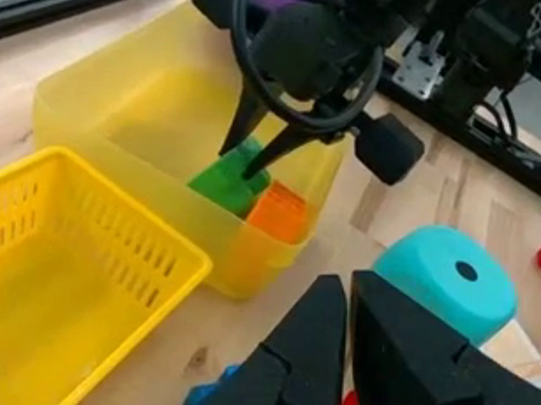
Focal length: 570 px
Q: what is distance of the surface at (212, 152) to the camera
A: Roughly 0.480 meters from the viewpoint.
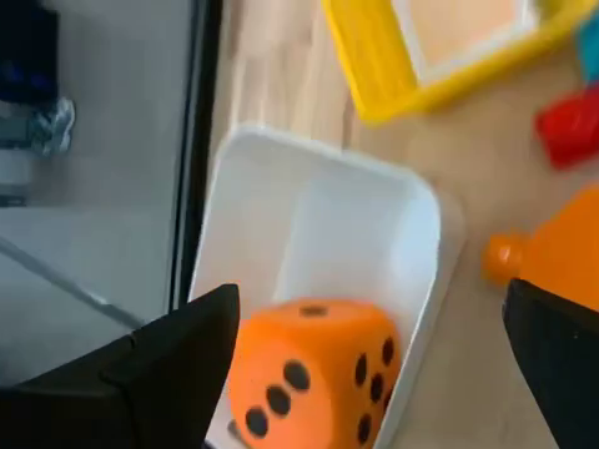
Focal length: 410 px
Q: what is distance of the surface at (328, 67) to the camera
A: Roughly 0.290 meters from the viewpoint.
